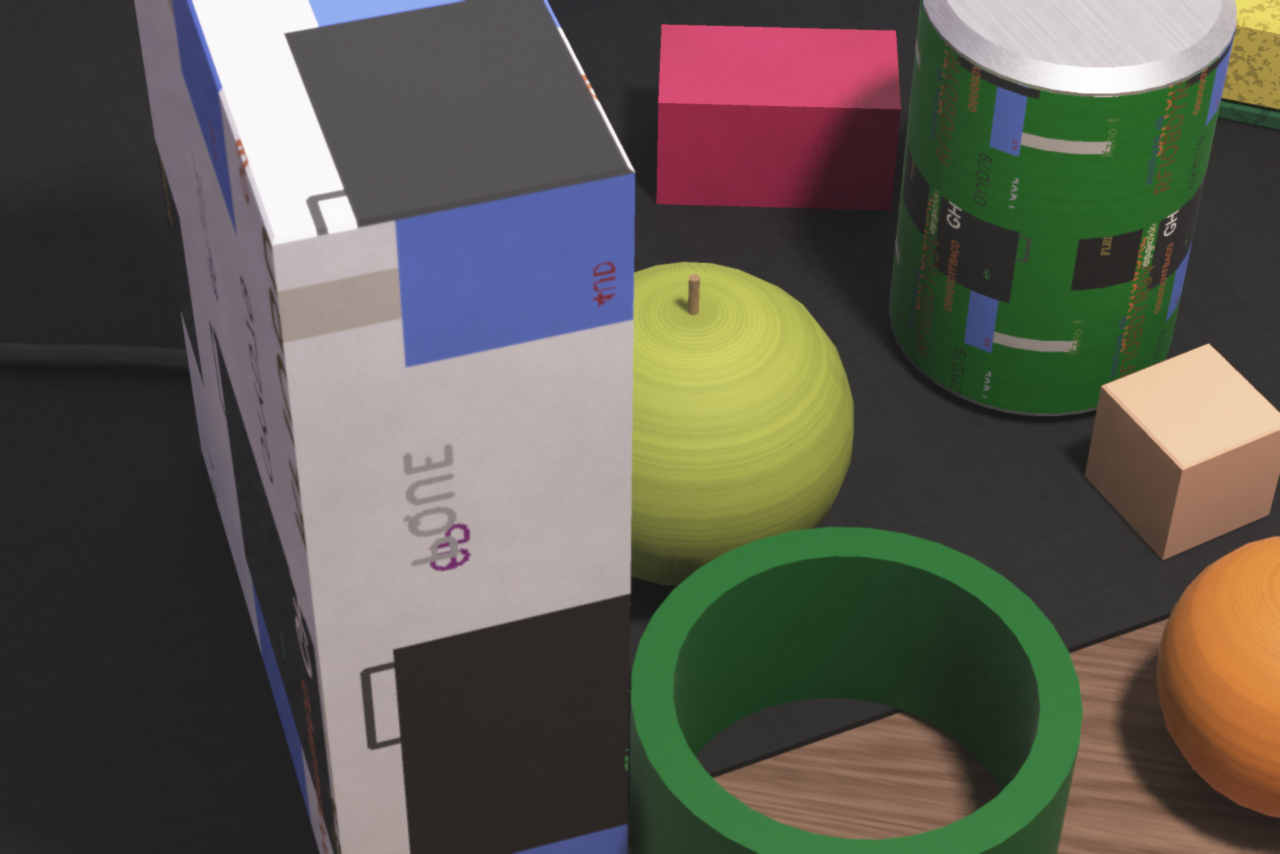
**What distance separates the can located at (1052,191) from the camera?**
62.0 cm.

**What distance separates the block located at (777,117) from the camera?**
71.3 cm.

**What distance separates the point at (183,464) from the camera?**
66.1 cm.

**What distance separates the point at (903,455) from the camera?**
66.6 cm.

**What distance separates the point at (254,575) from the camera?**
58.6 cm.

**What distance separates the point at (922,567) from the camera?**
57.3 cm.

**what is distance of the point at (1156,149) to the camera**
61.5 cm.

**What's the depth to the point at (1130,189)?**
62.1 cm.

